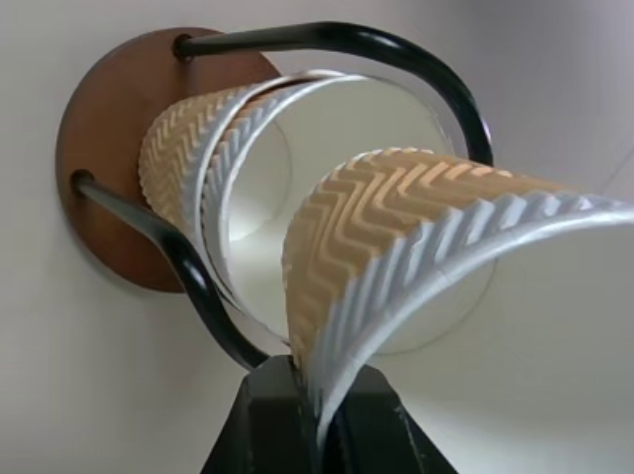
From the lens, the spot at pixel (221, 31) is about 0.27 meters away.
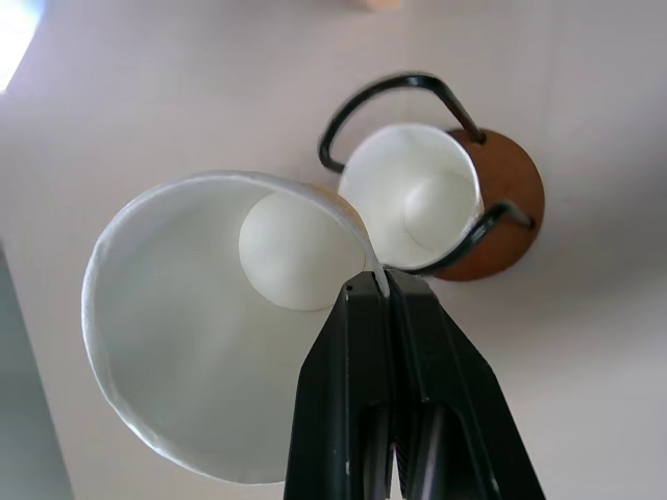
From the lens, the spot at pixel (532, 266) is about 0.26 meters away.
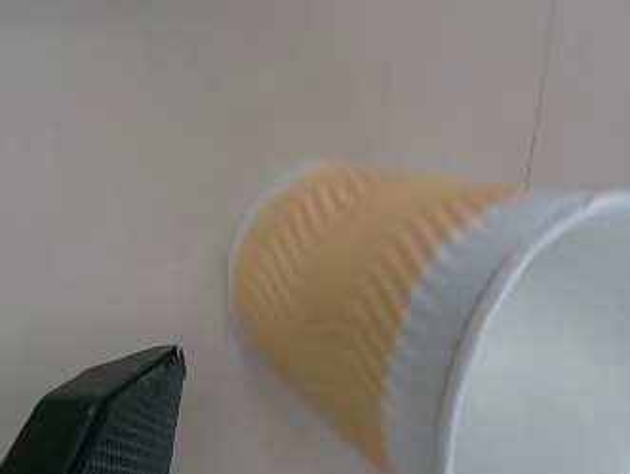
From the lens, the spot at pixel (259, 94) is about 0.18 meters away.
